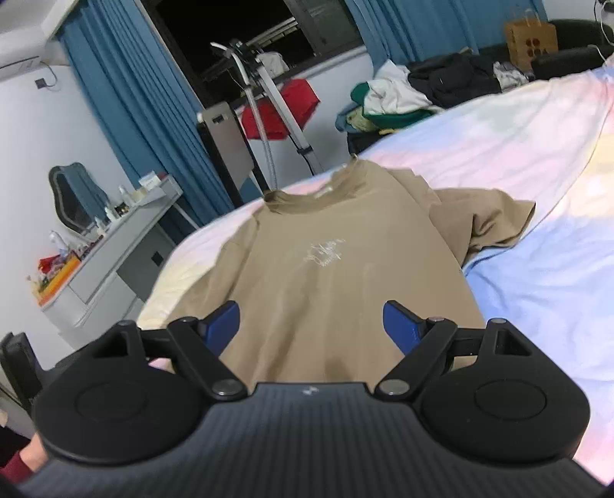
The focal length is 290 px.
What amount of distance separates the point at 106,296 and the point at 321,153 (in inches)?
56.66

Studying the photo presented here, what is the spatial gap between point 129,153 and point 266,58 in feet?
4.291

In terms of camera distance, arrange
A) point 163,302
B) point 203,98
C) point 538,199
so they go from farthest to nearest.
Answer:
point 203,98 > point 163,302 > point 538,199

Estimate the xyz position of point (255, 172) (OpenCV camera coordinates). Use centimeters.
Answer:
(-28.1, -34.9, 139.3)

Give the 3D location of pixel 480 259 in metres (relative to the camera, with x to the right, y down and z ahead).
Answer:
(0.173, 0.018, 0.256)

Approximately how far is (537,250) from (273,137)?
1.332 meters

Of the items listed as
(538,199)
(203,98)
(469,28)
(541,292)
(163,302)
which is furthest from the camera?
(203,98)

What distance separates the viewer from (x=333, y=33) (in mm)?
1426

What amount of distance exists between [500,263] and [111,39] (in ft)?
8.283

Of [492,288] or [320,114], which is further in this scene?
[320,114]

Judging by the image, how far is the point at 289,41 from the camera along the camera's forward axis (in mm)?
1663

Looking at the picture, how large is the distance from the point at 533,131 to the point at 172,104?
2040 millimetres

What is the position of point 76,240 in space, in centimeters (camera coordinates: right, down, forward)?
(-131.0, -0.7, 118.7)

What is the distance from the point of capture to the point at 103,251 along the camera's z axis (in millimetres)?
1083

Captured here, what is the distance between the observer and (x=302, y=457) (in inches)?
1.63

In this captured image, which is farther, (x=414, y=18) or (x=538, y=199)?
(x=414, y=18)

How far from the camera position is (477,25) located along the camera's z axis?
1.050 metres

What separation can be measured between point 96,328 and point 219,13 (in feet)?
6.909

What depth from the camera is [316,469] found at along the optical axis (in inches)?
1.53

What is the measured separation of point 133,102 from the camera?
1.630 metres

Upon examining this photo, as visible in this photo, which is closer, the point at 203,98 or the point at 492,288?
the point at 492,288

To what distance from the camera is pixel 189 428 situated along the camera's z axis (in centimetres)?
4.5

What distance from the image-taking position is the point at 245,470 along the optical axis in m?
0.038
